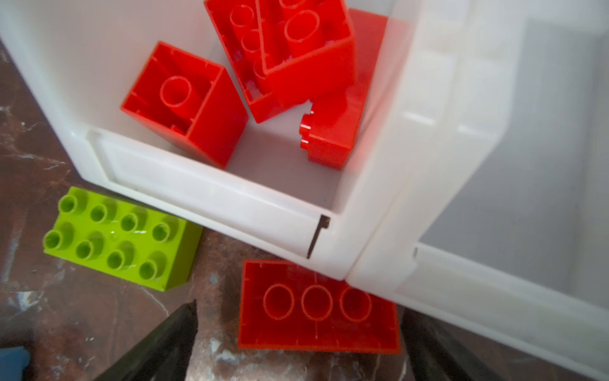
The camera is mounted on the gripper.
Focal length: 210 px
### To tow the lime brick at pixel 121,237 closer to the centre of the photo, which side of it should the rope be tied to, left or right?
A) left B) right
B) right

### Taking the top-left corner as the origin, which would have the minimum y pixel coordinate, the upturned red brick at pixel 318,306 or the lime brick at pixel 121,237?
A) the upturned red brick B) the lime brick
B) the lime brick

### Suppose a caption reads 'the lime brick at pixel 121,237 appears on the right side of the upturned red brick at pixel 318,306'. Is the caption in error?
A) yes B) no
A) yes

